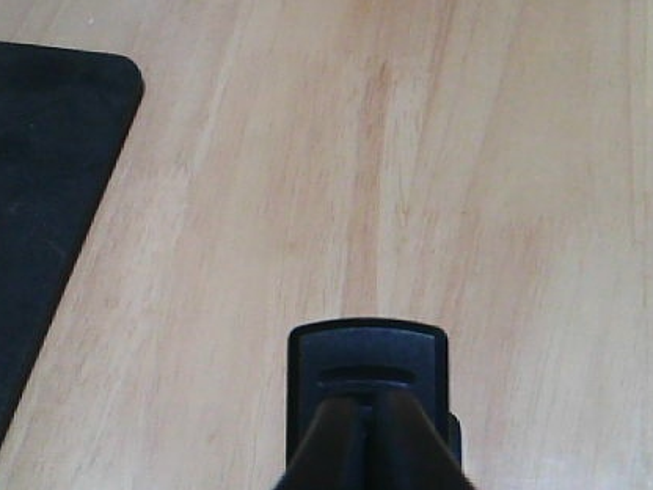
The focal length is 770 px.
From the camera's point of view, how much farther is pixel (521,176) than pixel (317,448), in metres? 0.167
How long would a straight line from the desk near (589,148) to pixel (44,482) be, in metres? 0.206
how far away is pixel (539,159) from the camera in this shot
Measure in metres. 0.266
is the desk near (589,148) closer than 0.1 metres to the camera no
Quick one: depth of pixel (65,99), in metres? 0.308
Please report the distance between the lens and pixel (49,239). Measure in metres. 0.279
